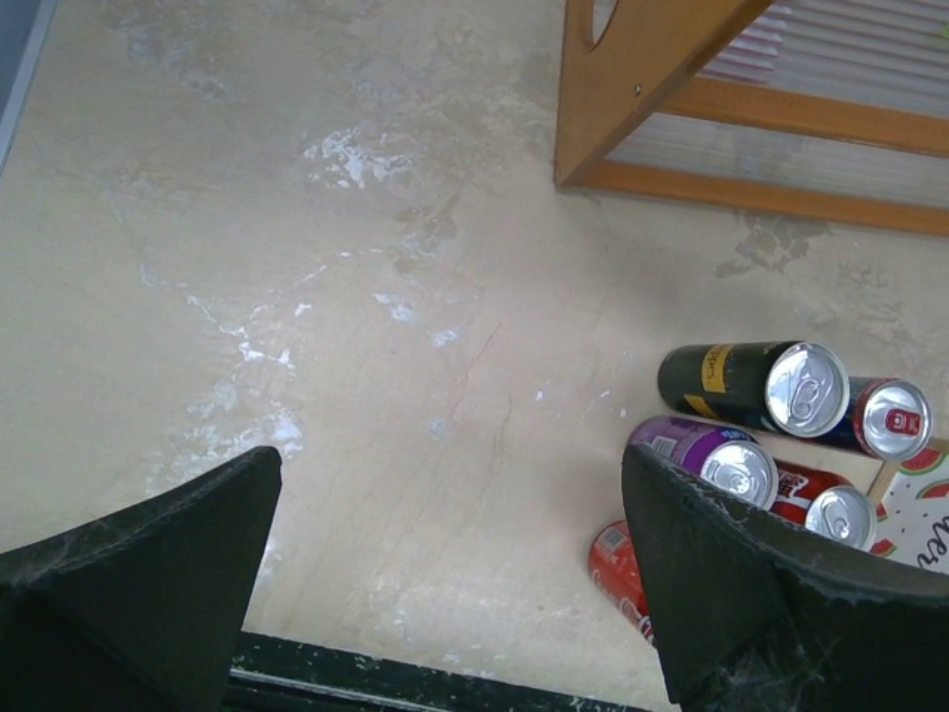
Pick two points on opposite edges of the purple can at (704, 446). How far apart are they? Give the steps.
True span: about 10.5 cm
Opposite edges: (650, 419), (777, 482)
Span in pixels = sqrt((777 - 650)^2 + (482 - 419)^2) = 142 px
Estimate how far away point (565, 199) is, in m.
0.459
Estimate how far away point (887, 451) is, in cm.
35.6
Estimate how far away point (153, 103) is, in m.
0.407
